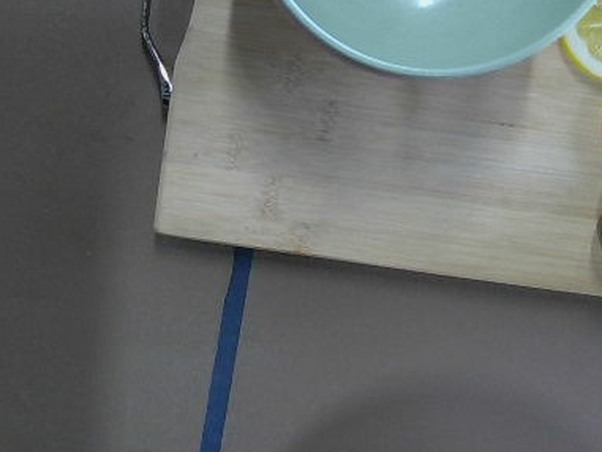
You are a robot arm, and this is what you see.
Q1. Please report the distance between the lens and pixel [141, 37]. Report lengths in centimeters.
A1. 32.9 cm

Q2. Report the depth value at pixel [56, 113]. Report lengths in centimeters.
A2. 33.0 cm

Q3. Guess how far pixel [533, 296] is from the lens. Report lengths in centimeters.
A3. 36.4 cm

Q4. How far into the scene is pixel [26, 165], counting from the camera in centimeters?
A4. 33.2 cm

